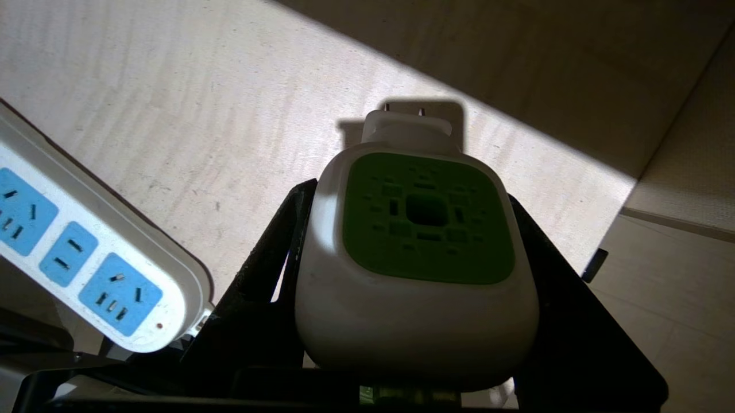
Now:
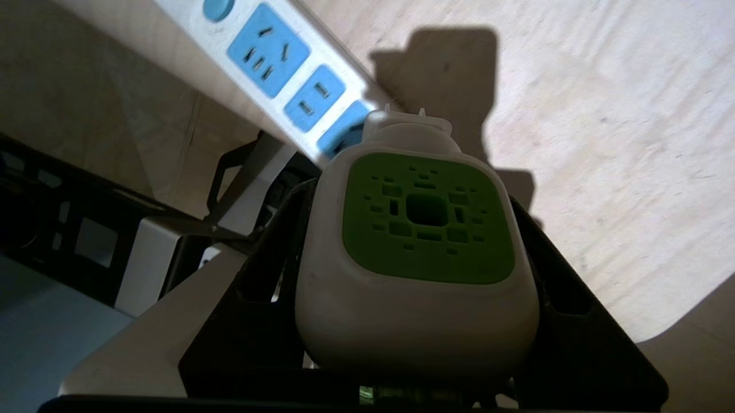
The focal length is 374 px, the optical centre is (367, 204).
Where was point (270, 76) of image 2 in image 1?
[21, 235]
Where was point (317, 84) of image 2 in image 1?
[69, 239]
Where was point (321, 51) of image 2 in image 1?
[70, 209]
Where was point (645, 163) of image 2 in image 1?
hidden
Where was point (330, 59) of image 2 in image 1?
[79, 216]
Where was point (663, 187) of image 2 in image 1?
hidden
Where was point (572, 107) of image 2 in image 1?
hidden
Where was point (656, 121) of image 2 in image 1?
hidden
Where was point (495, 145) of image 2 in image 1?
hidden
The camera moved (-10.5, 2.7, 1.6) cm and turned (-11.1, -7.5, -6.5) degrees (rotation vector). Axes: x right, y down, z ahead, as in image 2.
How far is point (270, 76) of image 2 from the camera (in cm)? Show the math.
In image 1: (21, 235)
Lens distortion: small
With the camera's turn undone = (21, 235) rotated by (11.1, 7.5, 6.5) degrees = (102, 130)
Parallax in x = 102 − 270 = -168 px
Pixels from centre = 102 − 367 = -265 px
Depth = (focal length × move right − pixels from centre × move ahead) / parallax = (374 × (-10.5) − (-265) × 1.6) / (-168) = (-3927 − (-424)) / (-168) = -3503 / (-168) = 20.9 cm
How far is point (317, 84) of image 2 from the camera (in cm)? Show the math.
In image 1: (69, 239)
Lens distortion: small
With the camera's turn undone = (69, 239) rotated by (11.1, 7.5, 6.5) degrees = (142, 138)
Parallax in x = 142 − 317 = -175 px
Pixels from centre = 142 − 367 = -225 px
Depth = (focal length × move right − pixels from centre × move ahead) / parallax = (374 × (-10.5) − (-225) × 1.6) / (-175) = (-3927 − (-360)) / (-175) = -3567 / (-175) = 20.4 cm
